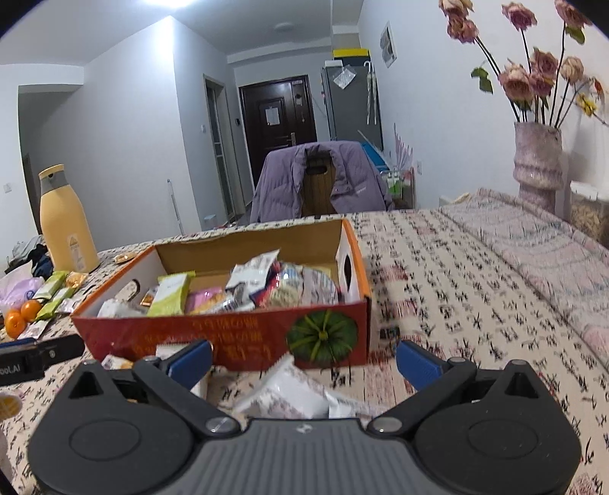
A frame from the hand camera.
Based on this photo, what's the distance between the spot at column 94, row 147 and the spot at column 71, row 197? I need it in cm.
286.3 centimeters
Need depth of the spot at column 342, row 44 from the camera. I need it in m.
2.716 meters
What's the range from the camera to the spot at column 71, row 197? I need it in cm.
52.4 centimeters
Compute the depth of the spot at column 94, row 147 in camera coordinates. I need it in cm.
233.3 centimeters
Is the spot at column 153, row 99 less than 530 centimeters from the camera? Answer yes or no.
yes
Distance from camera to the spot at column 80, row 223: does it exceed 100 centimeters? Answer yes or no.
no
